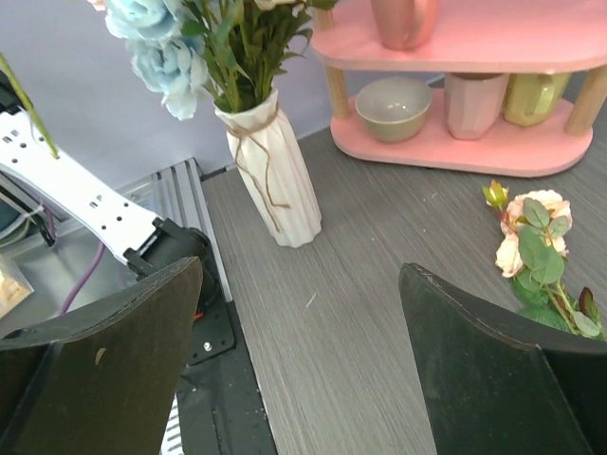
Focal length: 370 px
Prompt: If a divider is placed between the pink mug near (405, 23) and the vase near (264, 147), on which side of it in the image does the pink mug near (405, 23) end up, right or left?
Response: right

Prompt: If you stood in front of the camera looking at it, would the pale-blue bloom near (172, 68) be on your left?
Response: no

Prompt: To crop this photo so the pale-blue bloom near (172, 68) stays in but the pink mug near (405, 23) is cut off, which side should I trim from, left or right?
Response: right

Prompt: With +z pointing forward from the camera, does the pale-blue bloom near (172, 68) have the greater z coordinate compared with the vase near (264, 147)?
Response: no

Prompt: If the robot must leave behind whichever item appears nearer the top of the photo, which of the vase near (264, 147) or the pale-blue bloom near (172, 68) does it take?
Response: the vase

